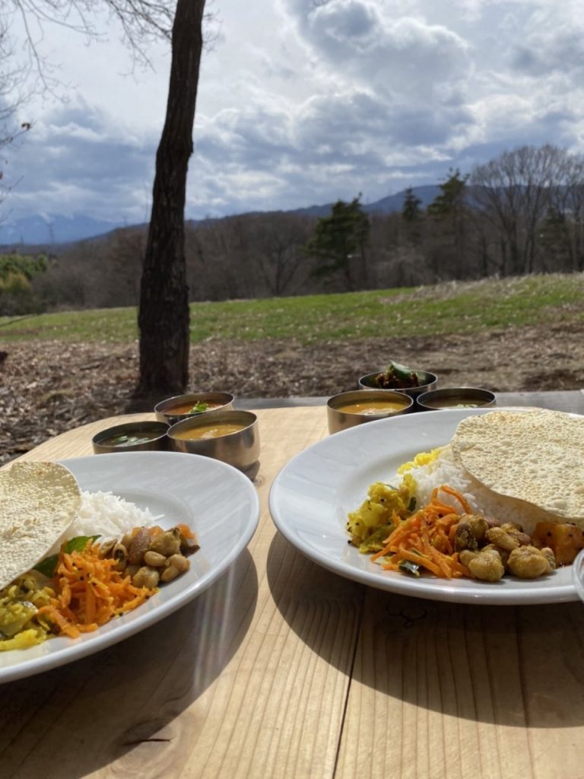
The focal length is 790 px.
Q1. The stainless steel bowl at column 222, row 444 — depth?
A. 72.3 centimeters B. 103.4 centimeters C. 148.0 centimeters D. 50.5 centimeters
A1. A

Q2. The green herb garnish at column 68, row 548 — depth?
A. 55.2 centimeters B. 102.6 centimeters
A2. A

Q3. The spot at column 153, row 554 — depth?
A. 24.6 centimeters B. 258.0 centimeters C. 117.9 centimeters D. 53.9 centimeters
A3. D

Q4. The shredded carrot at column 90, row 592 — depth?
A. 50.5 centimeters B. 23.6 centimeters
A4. A

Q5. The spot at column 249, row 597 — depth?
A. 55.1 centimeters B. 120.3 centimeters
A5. A

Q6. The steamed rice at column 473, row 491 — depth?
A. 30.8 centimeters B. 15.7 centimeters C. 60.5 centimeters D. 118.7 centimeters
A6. C

